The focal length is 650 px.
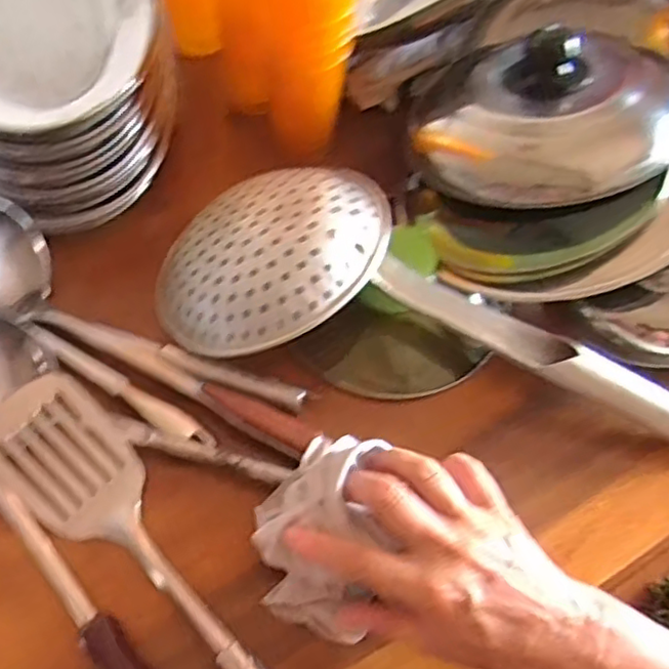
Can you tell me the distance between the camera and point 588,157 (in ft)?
1.58

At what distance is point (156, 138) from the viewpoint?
1.687 feet

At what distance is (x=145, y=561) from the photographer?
38.8 centimetres

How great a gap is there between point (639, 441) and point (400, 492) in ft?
0.67

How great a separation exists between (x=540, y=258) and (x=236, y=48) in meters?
0.28

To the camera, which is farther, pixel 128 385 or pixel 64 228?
pixel 64 228

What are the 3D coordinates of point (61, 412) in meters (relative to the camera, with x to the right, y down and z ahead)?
(-0.180, 0.052, 0.410)

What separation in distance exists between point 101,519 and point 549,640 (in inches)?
10.78

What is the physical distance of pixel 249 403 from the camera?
43.0cm

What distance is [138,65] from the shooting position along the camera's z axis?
0.48 m

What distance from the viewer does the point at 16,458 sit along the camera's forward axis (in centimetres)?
39.7

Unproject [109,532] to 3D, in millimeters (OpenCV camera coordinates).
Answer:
(-146, 128, 395)

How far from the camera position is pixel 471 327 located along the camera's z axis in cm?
44.4

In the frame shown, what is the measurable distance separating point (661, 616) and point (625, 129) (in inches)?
18.92

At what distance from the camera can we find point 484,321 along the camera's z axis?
1.476 ft

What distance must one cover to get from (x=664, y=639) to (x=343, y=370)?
1.022ft

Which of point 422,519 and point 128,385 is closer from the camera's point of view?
point 422,519

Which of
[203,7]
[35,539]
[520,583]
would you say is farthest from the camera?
[203,7]

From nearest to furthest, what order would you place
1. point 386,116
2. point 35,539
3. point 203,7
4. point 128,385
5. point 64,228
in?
point 35,539
point 128,385
point 64,228
point 203,7
point 386,116

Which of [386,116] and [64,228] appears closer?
[64,228]

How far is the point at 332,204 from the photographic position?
0.44 metres

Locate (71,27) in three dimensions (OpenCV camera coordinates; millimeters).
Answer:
(-201, -229, 513)

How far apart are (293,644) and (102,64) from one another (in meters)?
0.43
